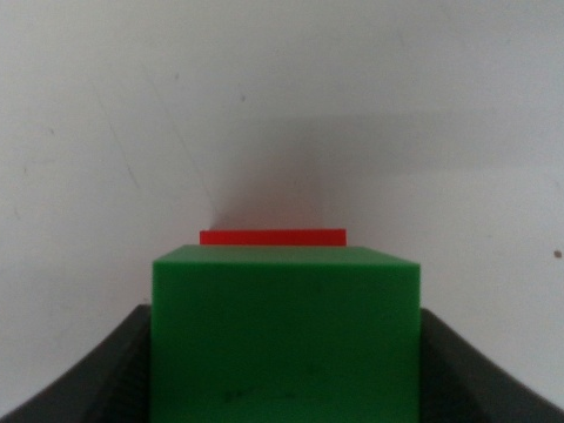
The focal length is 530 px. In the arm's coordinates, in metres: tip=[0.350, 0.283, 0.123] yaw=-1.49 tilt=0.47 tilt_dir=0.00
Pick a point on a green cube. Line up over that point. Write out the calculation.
Green cube: pixel (286, 322)
Going straight down, the gripper lands at: (273, 357)
Error right in the picture ≈ 0.001 m
Error up in the picture ≈ 0.009 m
Picture right, in the arm's axes = (cos(yaw), sin(yaw)) = (cos(-1.49), sin(-1.49)) = (0.081, -0.997)
Picture up, in the arm's axes = (-sin(yaw), cos(yaw)) = (0.997, 0.081)
Move = error right × picture right + error up × picture up = 0.001 × (0.081, -0.997) + 0.009 × (0.997, 0.081) = (0.009, 0.000) m
Goal = tip + move = (0.350, 0.283) + (0.009, 0.000) = (0.359, 0.283) m
Distance to move = √(0.009² + 0.000²) = 0.009 m
Lined up already (within 0.02 m)? 0.009 < 0.02, so yes
